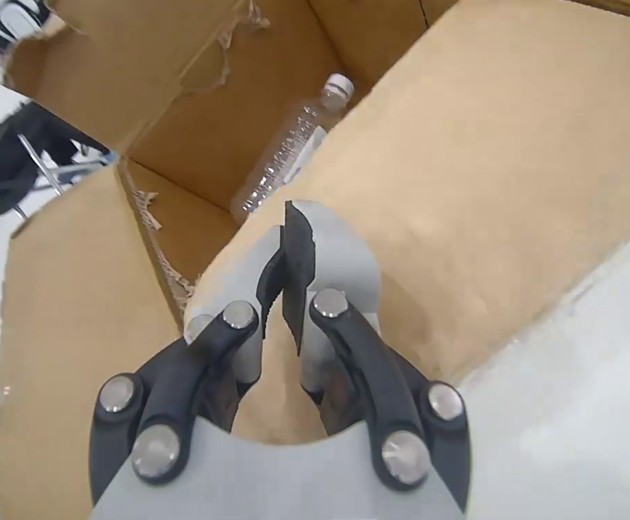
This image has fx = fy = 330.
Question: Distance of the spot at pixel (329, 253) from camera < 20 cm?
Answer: Yes

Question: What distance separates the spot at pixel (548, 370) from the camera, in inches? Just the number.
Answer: 9.0

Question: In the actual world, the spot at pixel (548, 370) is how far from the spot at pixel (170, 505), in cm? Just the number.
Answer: 25.2

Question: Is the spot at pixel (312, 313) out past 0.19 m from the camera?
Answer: No

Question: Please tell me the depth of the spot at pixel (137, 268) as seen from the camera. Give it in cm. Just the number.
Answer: 21.0

